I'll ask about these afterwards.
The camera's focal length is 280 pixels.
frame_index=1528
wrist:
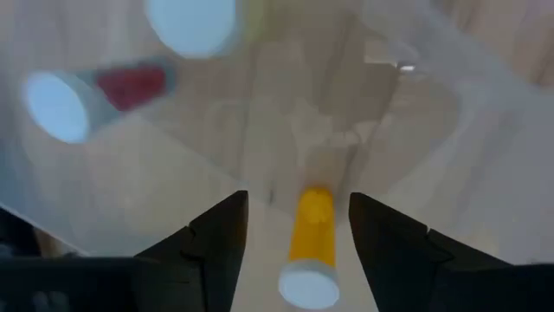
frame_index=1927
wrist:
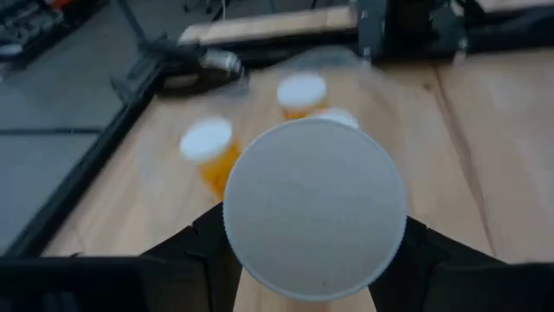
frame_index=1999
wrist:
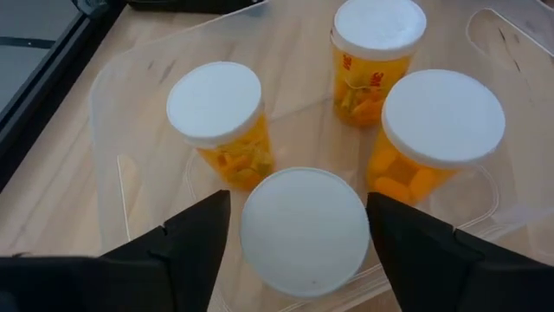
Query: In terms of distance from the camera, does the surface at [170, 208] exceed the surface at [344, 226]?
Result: yes
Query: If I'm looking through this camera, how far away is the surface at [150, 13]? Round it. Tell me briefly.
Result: About 11 inches from the camera.
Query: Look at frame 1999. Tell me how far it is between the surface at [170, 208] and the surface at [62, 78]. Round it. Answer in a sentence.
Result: It comes to 6 inches.
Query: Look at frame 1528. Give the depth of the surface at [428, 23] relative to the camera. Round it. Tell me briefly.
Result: 5 inches from the camera.
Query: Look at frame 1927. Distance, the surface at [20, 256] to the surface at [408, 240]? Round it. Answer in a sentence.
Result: The distance is about 13 inches.
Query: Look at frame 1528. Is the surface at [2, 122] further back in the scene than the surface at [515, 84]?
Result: yes
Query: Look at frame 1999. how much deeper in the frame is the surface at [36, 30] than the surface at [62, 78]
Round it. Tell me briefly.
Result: 59 inches.
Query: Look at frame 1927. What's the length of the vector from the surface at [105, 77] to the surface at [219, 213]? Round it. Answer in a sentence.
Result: I get 117 inches.
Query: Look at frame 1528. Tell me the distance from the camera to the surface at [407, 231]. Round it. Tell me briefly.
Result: Close to 3 inches.
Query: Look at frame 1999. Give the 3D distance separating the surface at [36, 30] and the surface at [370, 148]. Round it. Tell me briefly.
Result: Best guess: 92 inches.
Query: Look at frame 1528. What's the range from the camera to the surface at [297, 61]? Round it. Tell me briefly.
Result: 5 inches.
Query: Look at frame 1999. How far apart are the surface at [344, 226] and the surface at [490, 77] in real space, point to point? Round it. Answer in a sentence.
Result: My estimate is 8 inches.
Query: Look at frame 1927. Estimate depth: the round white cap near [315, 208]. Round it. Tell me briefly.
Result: Around 3 inches.
